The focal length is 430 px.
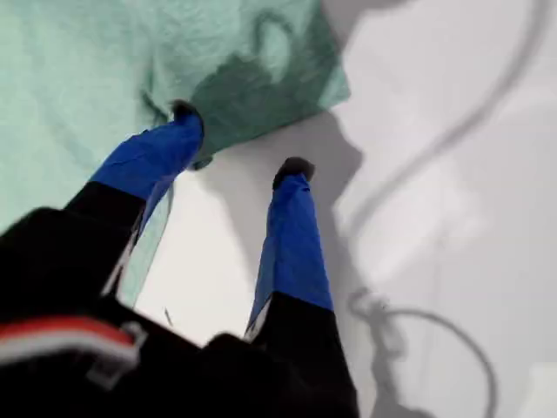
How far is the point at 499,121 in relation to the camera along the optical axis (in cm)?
19.9

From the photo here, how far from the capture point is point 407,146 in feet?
0.711

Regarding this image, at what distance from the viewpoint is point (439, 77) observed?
200 millimetres

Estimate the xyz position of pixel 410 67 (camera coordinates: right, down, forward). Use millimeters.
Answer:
(64, -67, 204)

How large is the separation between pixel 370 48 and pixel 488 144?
0.239 feet

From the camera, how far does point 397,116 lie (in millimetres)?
213

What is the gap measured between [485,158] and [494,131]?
13 millimetres

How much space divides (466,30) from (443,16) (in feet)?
0.039

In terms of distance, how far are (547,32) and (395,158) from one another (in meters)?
0.082

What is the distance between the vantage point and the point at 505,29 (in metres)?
0.186

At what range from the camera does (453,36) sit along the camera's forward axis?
0.193 meters

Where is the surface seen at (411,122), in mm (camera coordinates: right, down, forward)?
(67, -43, 212)

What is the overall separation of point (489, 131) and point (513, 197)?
0.035 metres

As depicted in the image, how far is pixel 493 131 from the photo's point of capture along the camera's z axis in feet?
0.659

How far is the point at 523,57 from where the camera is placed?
187 millimetres

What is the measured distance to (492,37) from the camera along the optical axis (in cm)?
18.9

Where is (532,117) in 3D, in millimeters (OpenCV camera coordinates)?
(116, -42, 194)

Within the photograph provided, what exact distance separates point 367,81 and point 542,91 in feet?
0.250
